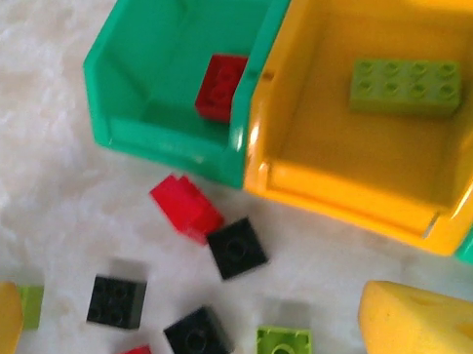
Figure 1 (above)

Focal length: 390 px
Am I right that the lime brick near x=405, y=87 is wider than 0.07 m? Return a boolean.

false

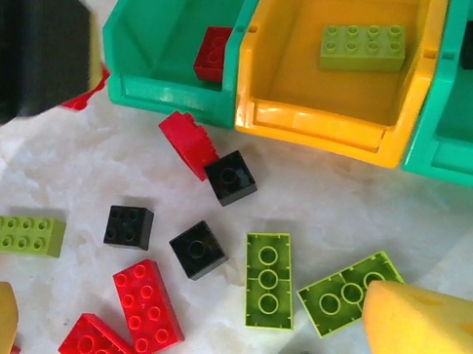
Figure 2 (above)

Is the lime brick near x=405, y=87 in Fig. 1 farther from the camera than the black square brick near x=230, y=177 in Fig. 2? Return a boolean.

false

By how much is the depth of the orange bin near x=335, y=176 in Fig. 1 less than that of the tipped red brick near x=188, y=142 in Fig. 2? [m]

0.055 m

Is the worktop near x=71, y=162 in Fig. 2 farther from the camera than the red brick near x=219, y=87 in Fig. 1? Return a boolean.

true

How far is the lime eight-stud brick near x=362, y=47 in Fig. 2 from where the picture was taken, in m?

0.310 m

